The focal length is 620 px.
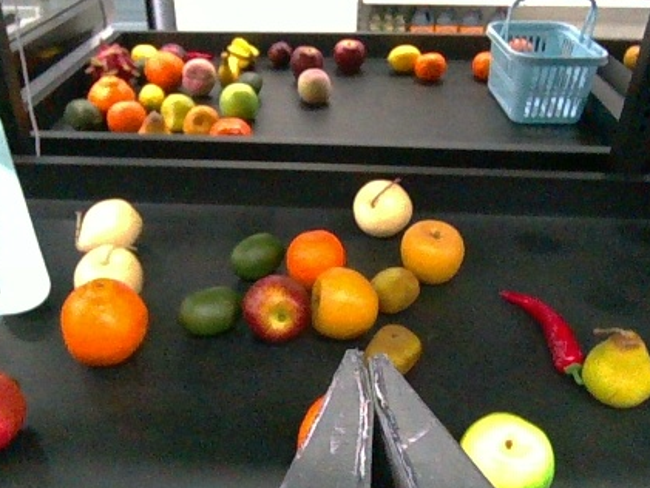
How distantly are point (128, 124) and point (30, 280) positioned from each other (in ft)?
3.029

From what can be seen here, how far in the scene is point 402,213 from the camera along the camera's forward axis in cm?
93.0

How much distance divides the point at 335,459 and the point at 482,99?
1.536m

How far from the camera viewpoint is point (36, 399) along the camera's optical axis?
66.2cm

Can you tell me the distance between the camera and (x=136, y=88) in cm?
149.0

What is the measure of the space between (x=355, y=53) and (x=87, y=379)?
1.240 m

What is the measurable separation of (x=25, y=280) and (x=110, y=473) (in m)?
0.284

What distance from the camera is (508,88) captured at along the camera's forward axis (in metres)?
1.422

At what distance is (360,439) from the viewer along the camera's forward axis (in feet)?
0.258

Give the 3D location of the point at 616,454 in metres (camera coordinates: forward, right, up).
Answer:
(0.617, 0.290, -0.210)

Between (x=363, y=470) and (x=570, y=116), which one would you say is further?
(x=570, y=116)

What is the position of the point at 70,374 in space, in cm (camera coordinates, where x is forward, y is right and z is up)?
(69.3, -29.1, -14.9)

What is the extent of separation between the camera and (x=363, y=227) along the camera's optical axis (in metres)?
0.933

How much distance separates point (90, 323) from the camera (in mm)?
663

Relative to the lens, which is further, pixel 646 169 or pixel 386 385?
pixel 646 169

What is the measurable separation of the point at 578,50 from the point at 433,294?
3.087 ft

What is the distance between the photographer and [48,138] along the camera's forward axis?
1079 mm

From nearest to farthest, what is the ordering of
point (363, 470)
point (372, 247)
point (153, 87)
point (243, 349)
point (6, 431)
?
point (363, 470) < point (6, 431) < point (243, 349) < point (372, 247) < point (153, 87)

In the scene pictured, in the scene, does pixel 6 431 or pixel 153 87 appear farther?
pixel 153 87

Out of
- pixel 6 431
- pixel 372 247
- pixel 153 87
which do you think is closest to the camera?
pixel 6 431

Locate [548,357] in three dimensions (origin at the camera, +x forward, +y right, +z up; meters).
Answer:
(0.728, 0.263, -0.133)

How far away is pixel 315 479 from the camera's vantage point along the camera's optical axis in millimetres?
71

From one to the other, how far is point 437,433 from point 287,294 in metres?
0.655
